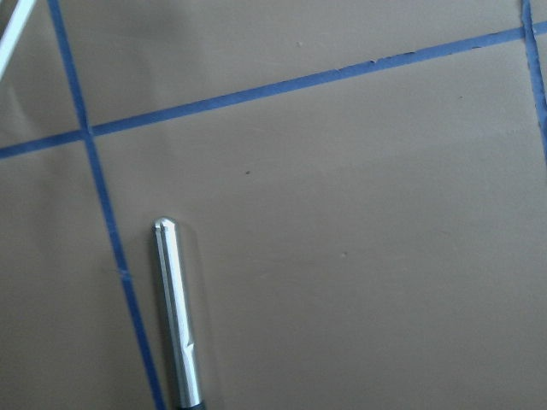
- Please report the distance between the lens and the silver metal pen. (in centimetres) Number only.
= 36.1
